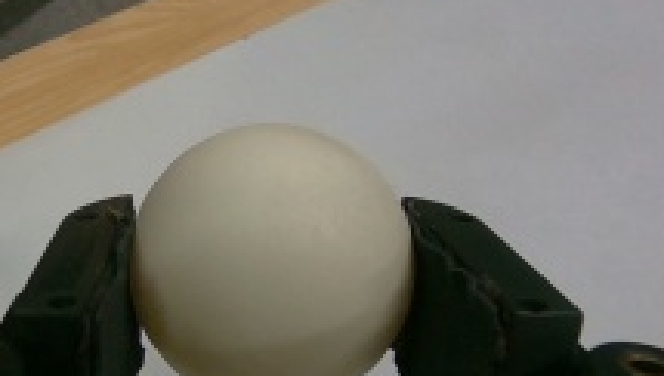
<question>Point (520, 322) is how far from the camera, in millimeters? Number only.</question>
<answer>76</answer>
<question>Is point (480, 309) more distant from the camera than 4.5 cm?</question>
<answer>yes</answer>
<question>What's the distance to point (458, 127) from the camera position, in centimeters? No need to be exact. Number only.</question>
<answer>39</answer>
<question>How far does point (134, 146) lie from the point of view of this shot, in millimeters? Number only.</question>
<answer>357</answer>
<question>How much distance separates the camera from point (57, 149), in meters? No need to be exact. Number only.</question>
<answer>0.35</answer>
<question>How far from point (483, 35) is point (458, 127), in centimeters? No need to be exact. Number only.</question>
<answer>9</answer>
